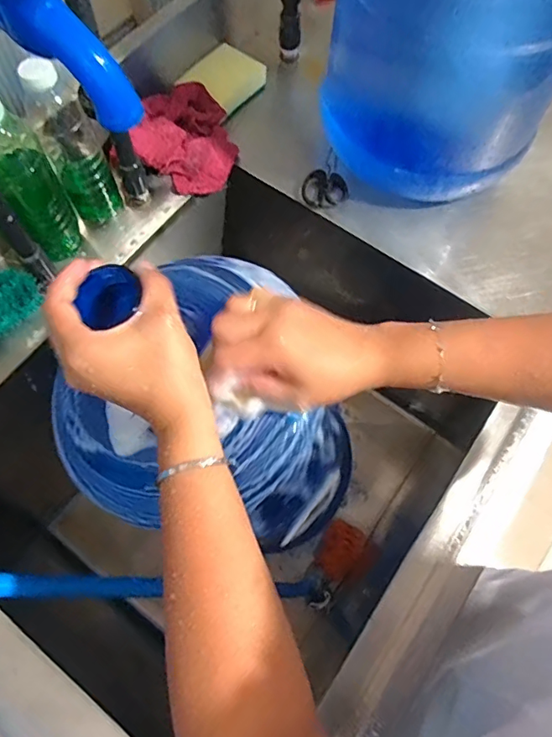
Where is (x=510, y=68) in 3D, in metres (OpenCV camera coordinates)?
(0.208, -0.266, 0.444)

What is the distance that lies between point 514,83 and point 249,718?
21.09 inches

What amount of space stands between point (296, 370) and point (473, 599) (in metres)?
0.356

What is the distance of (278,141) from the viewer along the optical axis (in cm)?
76.1

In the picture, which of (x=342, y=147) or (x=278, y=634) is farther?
(x=342, y=147)

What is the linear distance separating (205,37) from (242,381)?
22.94 inches

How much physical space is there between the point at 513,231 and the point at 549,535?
98.0 centimetres

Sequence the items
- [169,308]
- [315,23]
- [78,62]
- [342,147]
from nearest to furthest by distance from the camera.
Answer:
1. [78,62]
2. [169,308]
3. [342,147]
4. [315,23]

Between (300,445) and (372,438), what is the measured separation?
476 mm

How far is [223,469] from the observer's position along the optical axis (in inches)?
13.08

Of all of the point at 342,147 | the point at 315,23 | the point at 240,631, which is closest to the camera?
the point at 240,631

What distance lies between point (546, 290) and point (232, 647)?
503 mm

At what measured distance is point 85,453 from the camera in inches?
16.18

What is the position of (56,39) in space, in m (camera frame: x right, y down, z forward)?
(-0.086, -0.130, 0.197)

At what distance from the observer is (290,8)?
64.1cm

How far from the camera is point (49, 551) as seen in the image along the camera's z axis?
2.564 feet

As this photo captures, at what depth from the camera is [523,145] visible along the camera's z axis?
0.554 meters

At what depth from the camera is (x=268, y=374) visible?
35.5 centimetres

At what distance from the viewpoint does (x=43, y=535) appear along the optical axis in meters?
0.784

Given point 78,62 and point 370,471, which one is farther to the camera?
point 370,471

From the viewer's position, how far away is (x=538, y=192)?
2.054 ft

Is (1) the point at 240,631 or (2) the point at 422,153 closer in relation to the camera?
(1) the point at 240,631

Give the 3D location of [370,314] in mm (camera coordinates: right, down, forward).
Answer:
(194, -111, 1026)
